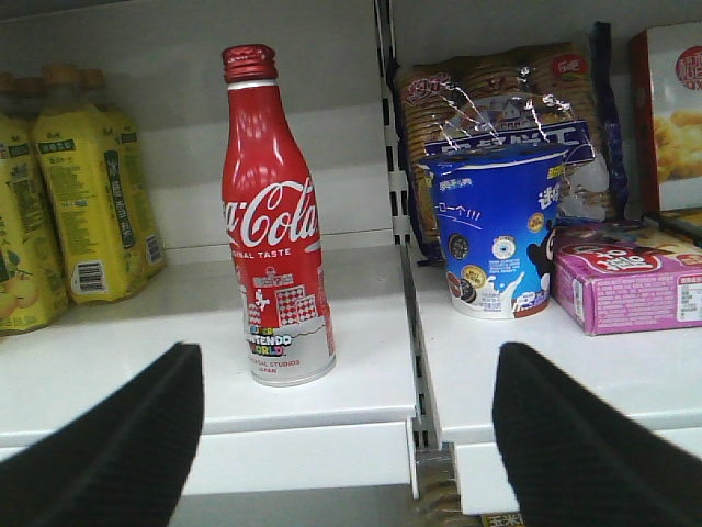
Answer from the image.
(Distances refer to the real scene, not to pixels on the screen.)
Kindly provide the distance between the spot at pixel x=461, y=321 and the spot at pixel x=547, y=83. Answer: About 24.4 cm.
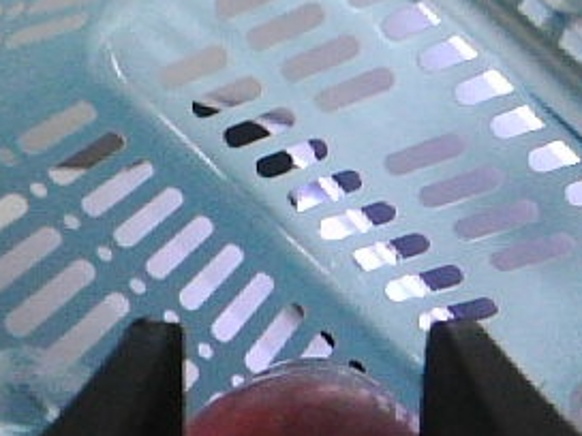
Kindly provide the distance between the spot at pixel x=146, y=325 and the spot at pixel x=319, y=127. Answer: About 29.1 cm.
